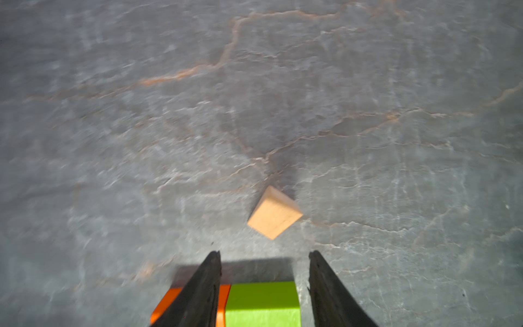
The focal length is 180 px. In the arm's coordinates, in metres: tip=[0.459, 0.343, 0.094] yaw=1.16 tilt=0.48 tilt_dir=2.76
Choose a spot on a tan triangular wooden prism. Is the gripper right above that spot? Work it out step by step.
Tan triangular wooden prism: at (276, 212)
Where the gripper would land: (264, 223)
Gap right in the picture ≈ 0.011 m
Gap up in the picture ≈ 0.010 m
Picture right, in the arm's axes = (cos(yaw), sin(yaw)) = (cos(1.16), sin(1.16)) = (0.399, 0.917)
Picture up, in the arm's axes = (-sin(yaw), cos(yaw)) = (-0.917, 0.399)
Move = gap right × picture right + gap up × picture up = 0.011 × (0.399, 0.917) + 0.010 × (-0.917, 0.399) = (-0.005, 0.014) m
Target = tip + move = (0.459, 0.343) + (-0.005, 0.014) = (0.454, 0.357) m
Distance to move = √((-0.005)² + 0.014²) = 0.015 m
Lined up (within 0.02 m)? 0.015 < 0.02, so yes
